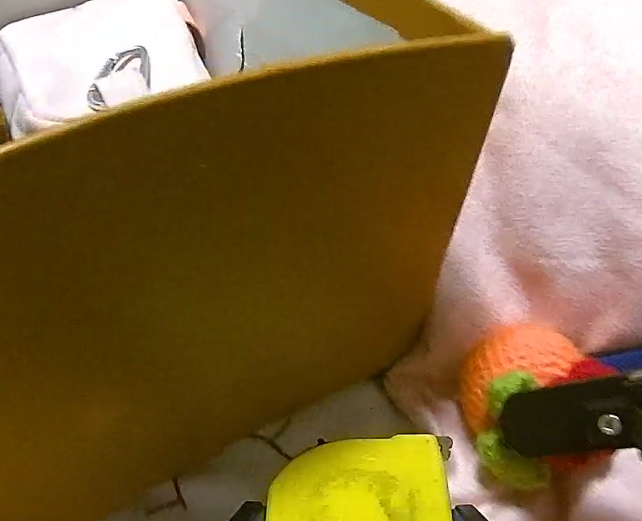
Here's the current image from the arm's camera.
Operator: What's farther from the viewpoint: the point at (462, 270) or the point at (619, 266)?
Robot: The point at (462, 270).
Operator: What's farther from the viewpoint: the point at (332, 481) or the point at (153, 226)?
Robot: The point at (332, 481).
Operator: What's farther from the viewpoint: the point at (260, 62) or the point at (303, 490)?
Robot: The point at (260, 62).
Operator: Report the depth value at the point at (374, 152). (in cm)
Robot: 13.4 cm.
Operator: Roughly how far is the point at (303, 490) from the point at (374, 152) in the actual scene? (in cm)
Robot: 8.7 cm.
